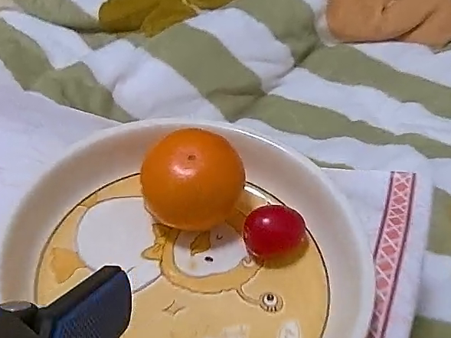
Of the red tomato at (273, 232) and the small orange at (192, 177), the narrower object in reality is the red tomato.
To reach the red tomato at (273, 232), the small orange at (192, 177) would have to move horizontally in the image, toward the right.
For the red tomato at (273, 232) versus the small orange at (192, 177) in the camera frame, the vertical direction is down.
